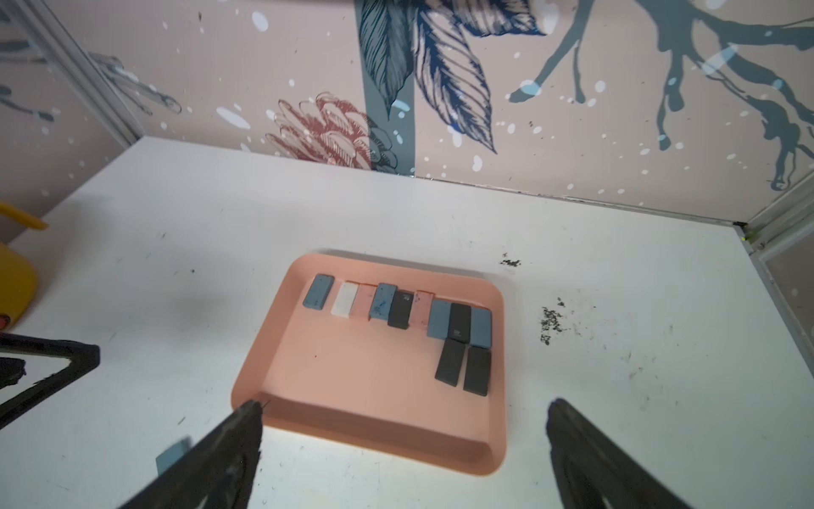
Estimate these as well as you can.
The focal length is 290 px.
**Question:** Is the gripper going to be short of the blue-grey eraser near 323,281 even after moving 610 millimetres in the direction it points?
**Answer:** No

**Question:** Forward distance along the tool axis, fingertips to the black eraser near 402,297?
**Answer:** 244 millimetres

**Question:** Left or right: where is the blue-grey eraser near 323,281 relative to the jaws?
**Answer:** Left

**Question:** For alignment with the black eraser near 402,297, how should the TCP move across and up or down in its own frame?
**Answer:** 5 millimetres to the left, 127 millimetres down

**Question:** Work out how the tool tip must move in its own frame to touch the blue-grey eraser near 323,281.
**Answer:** 113 millimetres to the left, 120 millimetres down, 267 millimetres forward

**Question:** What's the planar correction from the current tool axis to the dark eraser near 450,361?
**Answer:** 51 millimetres to the right, 161 millimetres down

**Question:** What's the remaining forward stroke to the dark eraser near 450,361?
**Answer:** 177 millimetres

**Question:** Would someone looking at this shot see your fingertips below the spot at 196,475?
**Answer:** No

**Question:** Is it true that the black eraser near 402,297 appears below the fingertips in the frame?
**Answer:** No

